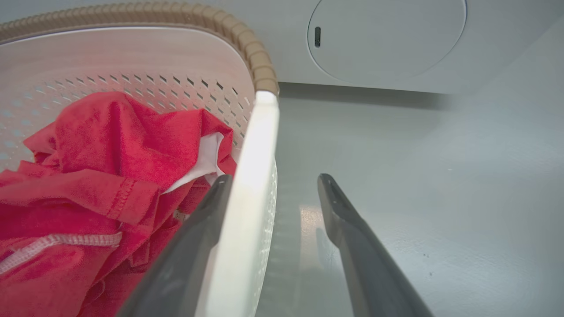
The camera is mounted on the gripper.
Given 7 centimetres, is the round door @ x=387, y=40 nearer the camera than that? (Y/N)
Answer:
N.
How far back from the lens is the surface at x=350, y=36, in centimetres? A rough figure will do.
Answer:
Roughly 18 centimetres.
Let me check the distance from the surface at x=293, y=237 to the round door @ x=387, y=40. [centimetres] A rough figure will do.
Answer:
Roughly 20 centimetres.
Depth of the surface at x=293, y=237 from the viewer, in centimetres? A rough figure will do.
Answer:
Roughly 22 centimetres.
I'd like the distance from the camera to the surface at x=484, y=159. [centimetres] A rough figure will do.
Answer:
Roughly 21 centimetres.
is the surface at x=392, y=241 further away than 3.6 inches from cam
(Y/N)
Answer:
Y.
